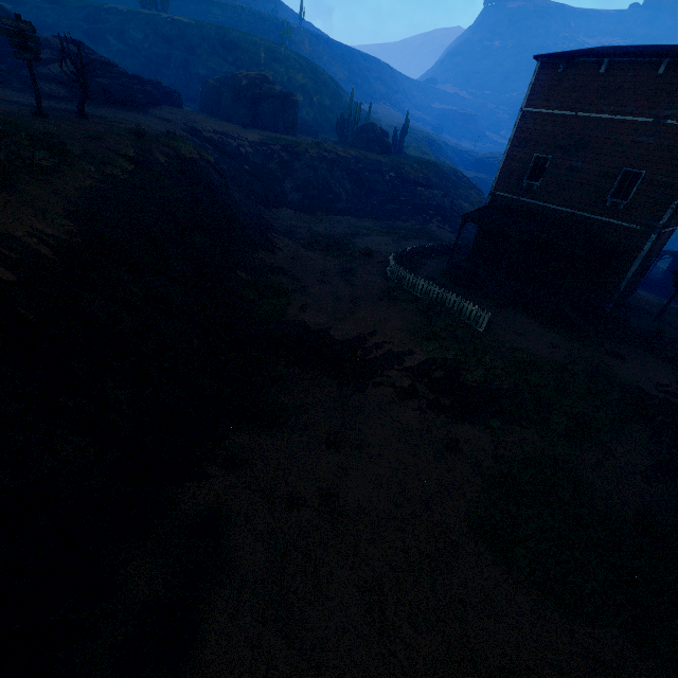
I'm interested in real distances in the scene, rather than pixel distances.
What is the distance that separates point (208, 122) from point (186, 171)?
1776 cm

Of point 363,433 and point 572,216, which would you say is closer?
point 363,433

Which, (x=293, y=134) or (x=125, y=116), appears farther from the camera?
(x=293, y=134)

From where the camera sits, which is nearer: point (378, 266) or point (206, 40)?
point (378, 266)

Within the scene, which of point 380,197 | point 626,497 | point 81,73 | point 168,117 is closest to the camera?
point 626,497

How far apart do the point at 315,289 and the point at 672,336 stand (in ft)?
56.6

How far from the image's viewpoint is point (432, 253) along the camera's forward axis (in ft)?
84.9

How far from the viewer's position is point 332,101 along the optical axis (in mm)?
59594

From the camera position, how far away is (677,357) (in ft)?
51.3

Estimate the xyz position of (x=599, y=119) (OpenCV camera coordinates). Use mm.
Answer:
(11867, -10031, 15469)

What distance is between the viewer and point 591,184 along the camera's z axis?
1620 centimetres

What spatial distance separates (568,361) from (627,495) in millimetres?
5603

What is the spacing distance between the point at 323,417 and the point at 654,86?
19.1 m

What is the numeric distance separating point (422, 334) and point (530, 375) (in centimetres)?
472

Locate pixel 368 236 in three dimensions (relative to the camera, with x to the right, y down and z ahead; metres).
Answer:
(2.39, -8.39, 27.83)

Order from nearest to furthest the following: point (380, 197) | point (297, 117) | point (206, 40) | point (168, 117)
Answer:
point (168, 117) < point (380, 197) < point (297, 117) < point (206, 40)

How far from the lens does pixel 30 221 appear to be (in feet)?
28.6

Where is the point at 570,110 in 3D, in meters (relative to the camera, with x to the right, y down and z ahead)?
(11.02, -10.87, 16.14)

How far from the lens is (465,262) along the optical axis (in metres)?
20.8

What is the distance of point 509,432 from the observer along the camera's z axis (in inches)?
495

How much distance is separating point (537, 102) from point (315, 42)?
8103cm

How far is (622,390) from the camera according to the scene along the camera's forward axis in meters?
13.9

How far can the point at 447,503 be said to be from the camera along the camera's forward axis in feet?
32.7
